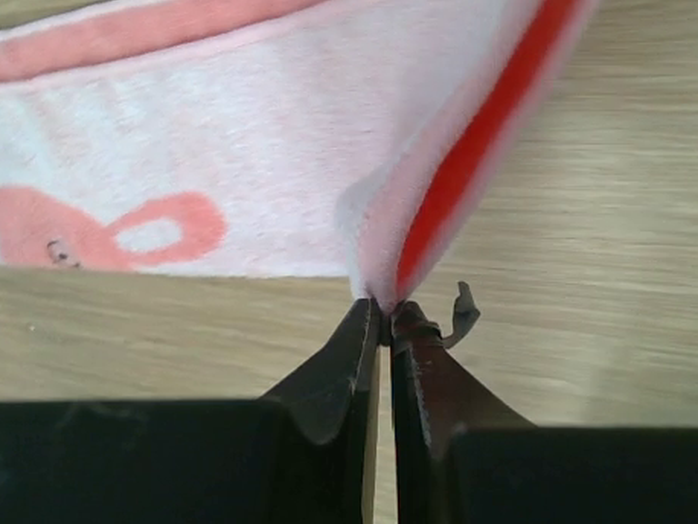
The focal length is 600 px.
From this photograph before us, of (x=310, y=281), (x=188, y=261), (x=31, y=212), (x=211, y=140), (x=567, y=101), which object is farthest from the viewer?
(x=31, y=212)

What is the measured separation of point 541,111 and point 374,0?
7.0 centimetres

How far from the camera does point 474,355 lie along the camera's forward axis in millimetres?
273

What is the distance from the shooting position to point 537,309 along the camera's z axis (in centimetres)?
24.4

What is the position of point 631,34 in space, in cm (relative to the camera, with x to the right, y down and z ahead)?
(8.7, -7.0, 17.4)

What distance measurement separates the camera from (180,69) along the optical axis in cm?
25.3

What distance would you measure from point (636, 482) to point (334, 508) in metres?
0.046

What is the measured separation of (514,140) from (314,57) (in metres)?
0.082

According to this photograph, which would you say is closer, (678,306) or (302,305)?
(678,306)

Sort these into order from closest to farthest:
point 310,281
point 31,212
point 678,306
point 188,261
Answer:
point 678,306, point 310,281, point 188,261, point 31,212

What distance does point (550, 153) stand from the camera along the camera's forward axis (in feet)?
0.675

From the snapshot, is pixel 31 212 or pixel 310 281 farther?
pixel 31 212

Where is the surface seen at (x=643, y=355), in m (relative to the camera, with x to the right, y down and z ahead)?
(0.119, 0.038, 0.233)

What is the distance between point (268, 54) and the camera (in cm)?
23.3

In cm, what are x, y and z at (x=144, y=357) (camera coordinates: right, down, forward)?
(-13.0, 6.0, 39.5)

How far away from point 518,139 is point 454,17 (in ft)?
0.157

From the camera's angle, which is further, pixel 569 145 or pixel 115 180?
pixel 115 180

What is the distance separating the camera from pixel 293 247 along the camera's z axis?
0.285 m

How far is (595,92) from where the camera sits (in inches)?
7.40

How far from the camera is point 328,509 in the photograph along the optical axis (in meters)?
0.064

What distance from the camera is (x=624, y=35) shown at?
0.575 feet

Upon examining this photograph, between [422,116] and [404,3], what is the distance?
0.040 metres

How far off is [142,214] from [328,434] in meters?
0.272
